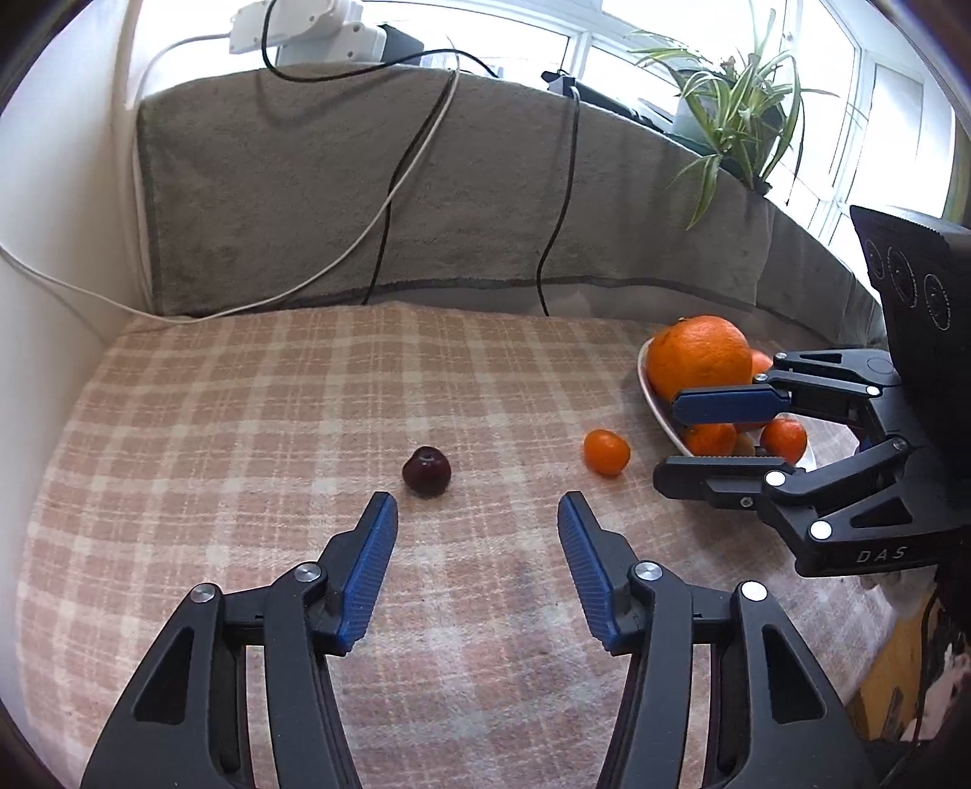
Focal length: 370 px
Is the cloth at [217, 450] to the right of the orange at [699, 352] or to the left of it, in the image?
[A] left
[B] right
A

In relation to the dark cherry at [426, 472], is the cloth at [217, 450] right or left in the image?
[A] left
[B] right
A

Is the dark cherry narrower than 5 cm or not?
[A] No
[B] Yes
B

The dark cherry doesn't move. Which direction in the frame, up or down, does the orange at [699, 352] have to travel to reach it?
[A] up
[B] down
B

